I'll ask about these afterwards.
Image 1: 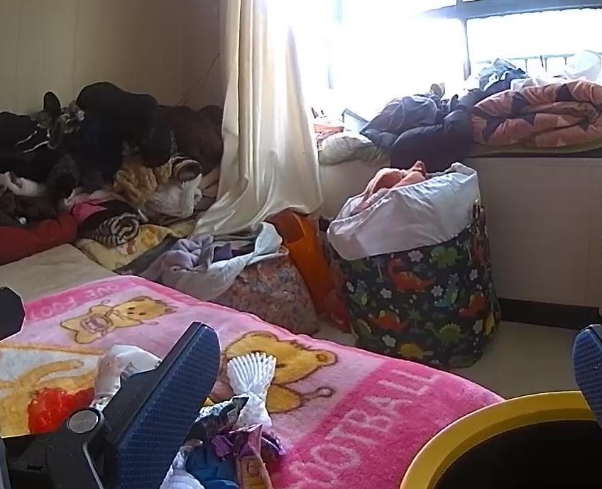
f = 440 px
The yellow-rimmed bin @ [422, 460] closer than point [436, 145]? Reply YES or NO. YES
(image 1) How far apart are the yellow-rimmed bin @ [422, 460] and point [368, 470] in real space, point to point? 0.2 ft
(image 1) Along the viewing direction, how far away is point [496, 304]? 4.6 ft
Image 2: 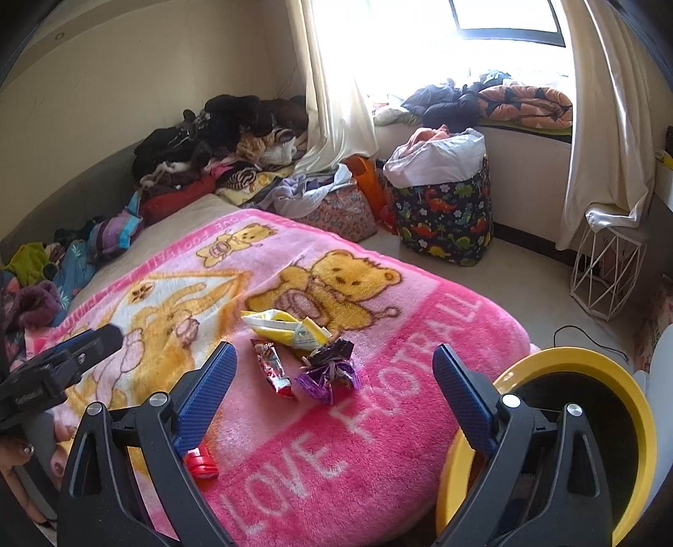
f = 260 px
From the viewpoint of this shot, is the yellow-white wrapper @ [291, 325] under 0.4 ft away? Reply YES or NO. NO
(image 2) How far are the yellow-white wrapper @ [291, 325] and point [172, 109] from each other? 8.0 ft
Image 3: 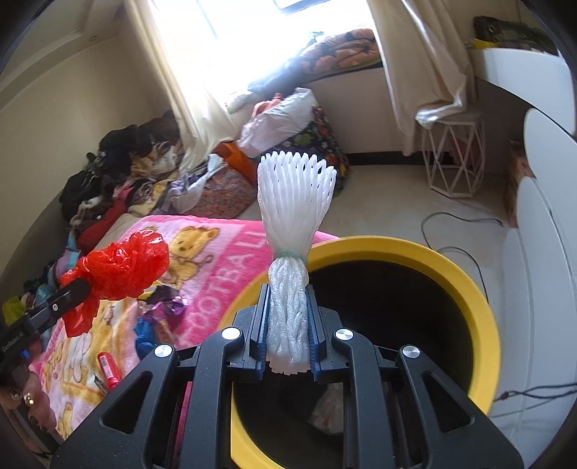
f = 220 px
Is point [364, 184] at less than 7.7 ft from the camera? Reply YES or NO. YES
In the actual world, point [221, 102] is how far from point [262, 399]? 6.0 ft
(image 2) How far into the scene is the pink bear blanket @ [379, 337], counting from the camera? 1.0 ft
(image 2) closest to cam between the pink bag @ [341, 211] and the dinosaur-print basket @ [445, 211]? the dinosaur-print basket
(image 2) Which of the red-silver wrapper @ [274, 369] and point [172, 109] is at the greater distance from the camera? point [172, 109]
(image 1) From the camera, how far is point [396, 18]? 7.5 ft
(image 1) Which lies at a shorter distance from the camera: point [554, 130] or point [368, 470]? point [368, 470]
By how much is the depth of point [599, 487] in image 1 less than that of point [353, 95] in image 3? 2.6 ft
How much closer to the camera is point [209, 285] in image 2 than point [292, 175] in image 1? 4.9 ft
